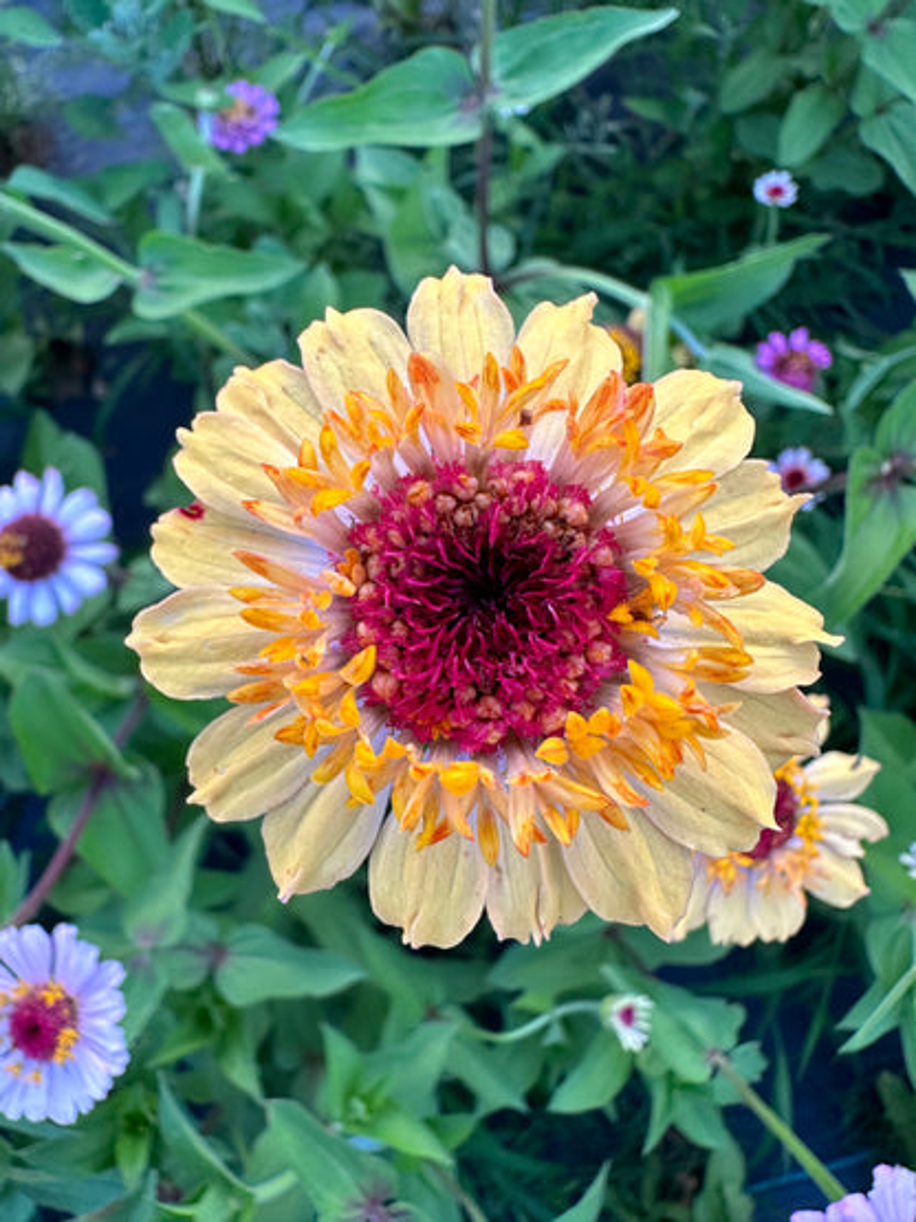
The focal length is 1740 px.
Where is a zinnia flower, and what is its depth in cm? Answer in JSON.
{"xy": [481, 615], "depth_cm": 19.3}
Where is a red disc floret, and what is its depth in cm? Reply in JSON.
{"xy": [485, 604], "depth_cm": 19.3}
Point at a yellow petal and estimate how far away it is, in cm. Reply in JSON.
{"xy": [194, 644], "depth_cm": 18.4}
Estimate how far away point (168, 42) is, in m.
0.264
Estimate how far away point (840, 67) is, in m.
0.267
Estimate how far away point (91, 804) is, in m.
0.247
